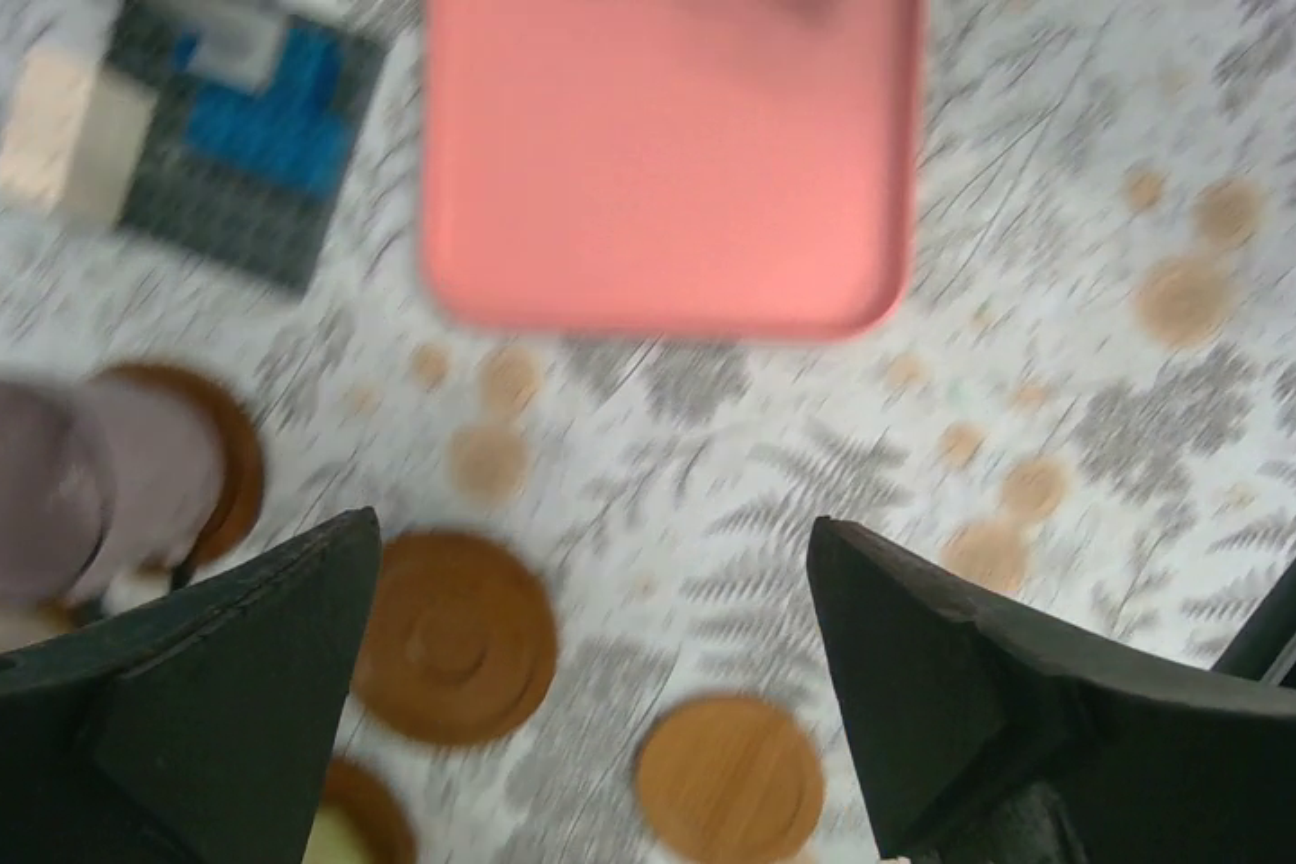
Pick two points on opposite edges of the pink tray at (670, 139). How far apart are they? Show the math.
Physical span ≈ 22.3 cm
Edge pixels: (423, 169), (913, 169)
Span in pixels = 913 - 423 = 490 px
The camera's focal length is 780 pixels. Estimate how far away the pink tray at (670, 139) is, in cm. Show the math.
Depth = focal length * physical span / span in pixels = 780 * 22.3 / 490 = 35.5 cm
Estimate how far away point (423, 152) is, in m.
0.364
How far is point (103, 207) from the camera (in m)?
0.358
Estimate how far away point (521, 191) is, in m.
0.361
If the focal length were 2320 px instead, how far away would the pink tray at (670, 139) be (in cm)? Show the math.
Depth = focal length * physical span / span in pixels = 2320 * 22.3 / 490 = 105.6 cm
